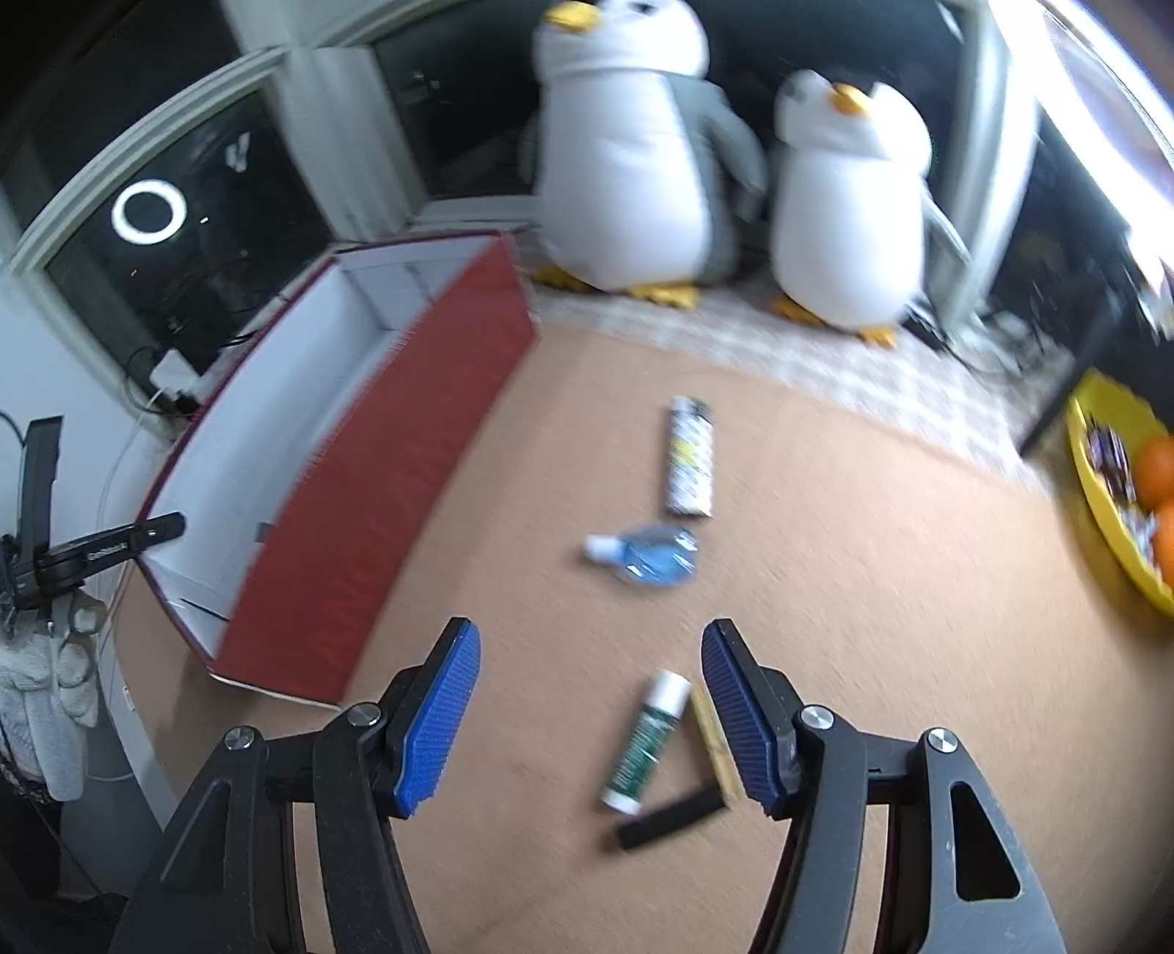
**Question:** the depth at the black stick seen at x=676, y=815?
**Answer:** 168 mm

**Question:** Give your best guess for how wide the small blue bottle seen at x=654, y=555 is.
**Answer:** 30 mm

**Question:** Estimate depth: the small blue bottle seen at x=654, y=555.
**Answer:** 235 mm

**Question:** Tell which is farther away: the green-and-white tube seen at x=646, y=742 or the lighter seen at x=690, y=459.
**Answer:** the lighter

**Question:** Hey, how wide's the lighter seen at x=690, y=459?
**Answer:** 29 mm

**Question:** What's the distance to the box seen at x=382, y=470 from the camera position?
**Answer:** 230 mm

